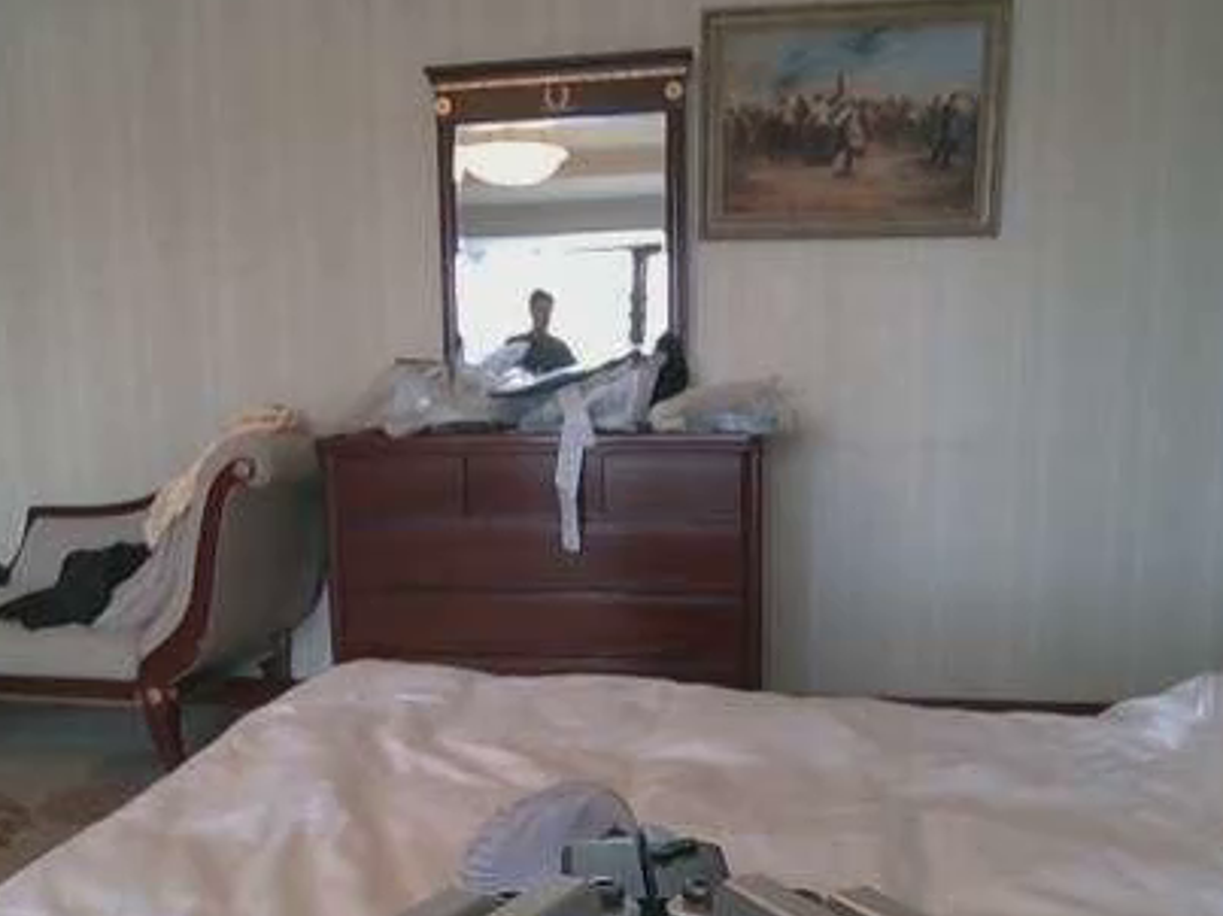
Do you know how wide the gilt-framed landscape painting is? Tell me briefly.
Approximately 2.6 ft.

